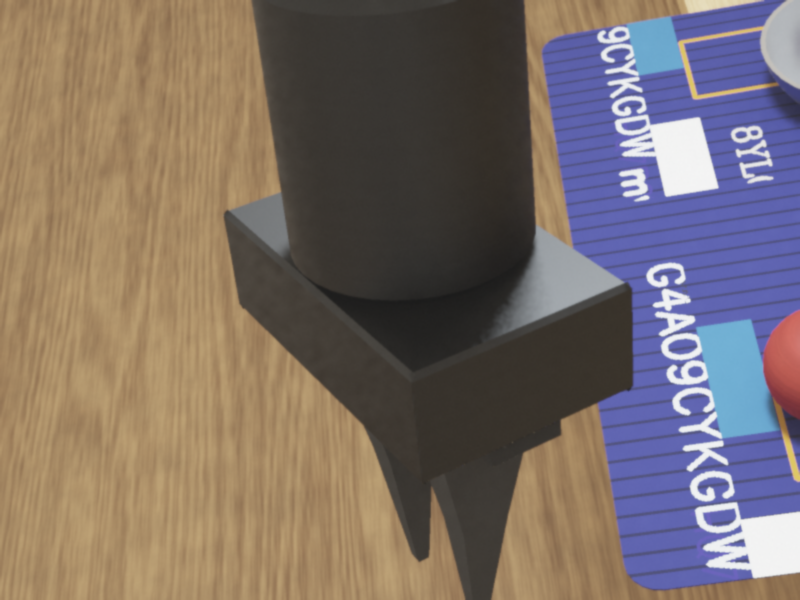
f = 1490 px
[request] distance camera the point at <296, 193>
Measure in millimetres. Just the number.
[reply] 336
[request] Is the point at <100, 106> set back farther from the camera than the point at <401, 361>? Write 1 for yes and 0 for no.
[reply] 1
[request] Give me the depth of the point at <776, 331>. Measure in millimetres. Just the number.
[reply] 767
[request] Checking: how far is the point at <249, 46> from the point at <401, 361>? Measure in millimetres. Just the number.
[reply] 2133
